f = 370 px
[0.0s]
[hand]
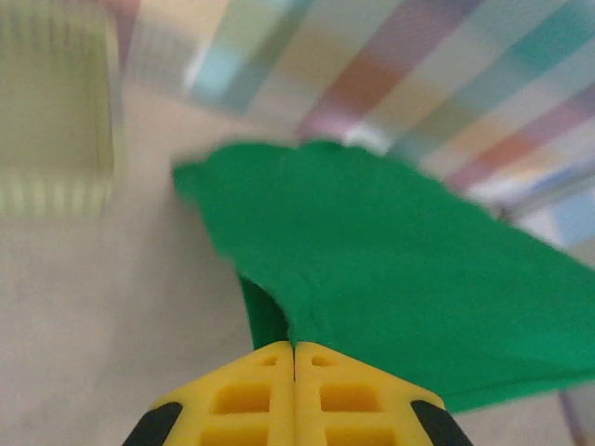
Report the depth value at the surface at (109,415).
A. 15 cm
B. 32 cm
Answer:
B
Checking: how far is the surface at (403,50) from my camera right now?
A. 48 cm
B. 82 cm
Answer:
A
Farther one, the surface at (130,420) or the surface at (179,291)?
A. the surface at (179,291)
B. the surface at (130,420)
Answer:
A
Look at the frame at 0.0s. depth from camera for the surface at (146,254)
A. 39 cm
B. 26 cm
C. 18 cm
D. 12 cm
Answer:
A
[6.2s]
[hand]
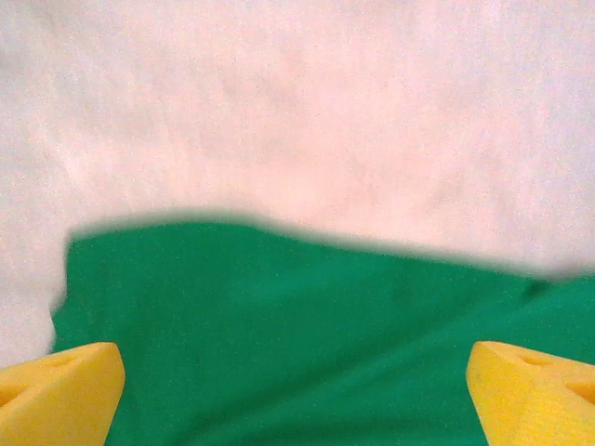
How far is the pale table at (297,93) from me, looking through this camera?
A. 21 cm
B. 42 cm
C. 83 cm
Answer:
A
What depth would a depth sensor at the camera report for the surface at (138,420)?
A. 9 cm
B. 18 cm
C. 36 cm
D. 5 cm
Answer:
B
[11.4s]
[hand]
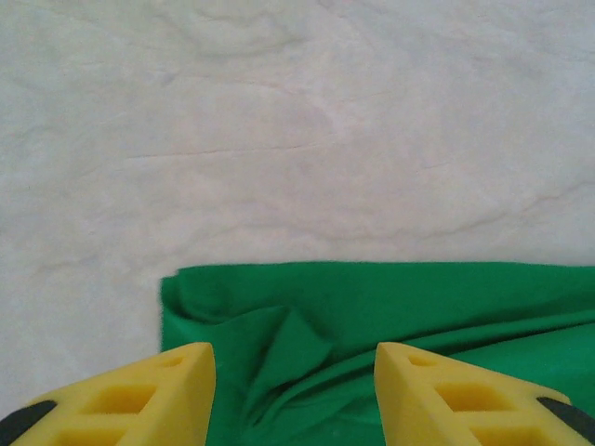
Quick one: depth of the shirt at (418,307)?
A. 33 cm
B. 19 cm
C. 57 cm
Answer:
B
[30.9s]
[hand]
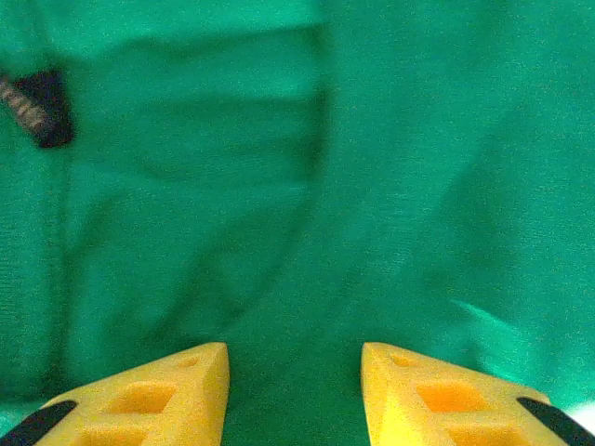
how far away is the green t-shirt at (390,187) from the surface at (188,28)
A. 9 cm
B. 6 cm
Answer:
B
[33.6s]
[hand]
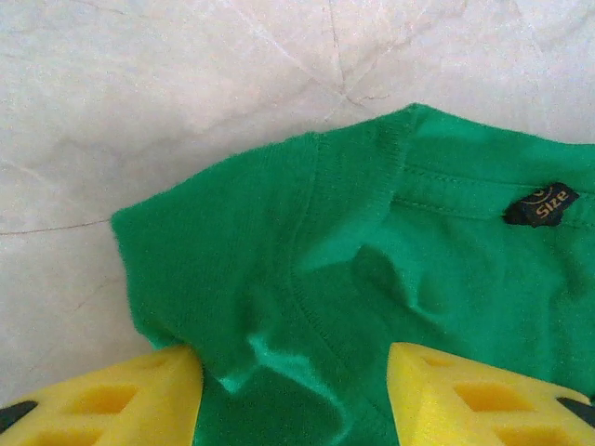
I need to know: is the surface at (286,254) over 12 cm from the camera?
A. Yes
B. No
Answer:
B
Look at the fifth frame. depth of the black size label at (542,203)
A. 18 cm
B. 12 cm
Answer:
B
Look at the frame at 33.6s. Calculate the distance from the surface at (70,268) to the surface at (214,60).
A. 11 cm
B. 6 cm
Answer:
B
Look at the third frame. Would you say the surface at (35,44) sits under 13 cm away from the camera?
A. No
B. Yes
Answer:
A
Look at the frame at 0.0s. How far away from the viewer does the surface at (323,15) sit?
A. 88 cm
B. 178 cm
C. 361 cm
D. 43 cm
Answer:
D
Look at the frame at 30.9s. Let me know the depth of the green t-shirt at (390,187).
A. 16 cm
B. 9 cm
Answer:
B
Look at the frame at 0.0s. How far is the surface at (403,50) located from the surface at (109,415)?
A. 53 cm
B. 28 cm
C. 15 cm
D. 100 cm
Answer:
A
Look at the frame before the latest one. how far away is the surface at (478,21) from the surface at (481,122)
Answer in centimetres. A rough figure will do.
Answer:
3 cm
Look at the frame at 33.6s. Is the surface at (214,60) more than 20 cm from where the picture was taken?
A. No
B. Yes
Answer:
A
